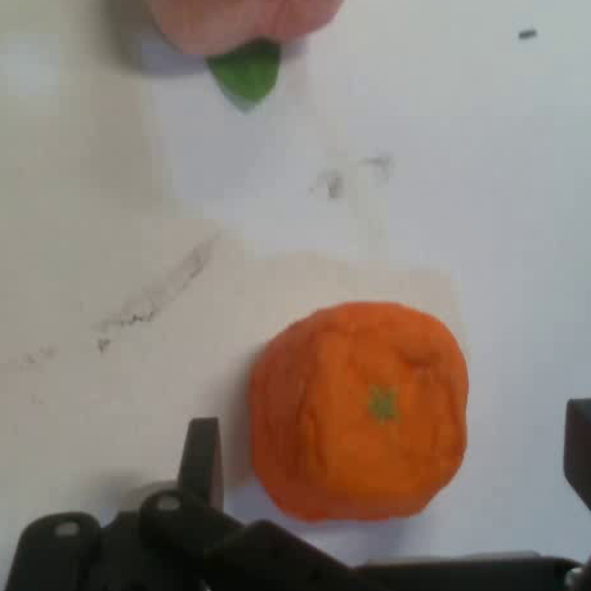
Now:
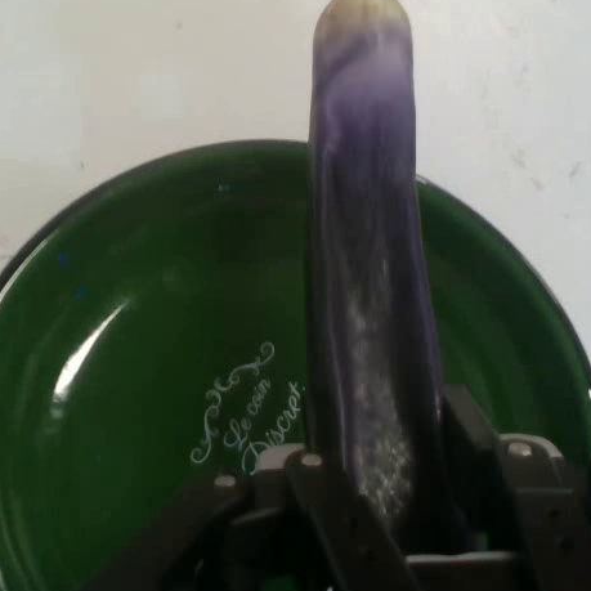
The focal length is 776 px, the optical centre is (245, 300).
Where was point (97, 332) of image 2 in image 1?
out of view
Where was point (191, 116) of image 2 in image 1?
out of view
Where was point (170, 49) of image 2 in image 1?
out of view
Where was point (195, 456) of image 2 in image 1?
out of view
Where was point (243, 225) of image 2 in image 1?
out of view
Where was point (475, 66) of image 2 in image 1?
out of view
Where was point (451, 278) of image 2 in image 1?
out of view
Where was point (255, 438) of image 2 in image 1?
out of view
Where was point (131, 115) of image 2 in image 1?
out of view
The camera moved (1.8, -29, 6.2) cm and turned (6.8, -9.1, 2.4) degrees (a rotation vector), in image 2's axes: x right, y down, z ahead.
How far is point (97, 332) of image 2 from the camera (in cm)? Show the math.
In image 1: out of view, so can't triangulate
Depth by eye ≈ 29.7 cm
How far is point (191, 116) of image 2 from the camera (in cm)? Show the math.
In image 1: out of view, so can't triangulate
Depth by eye ≈ 34.3 cm
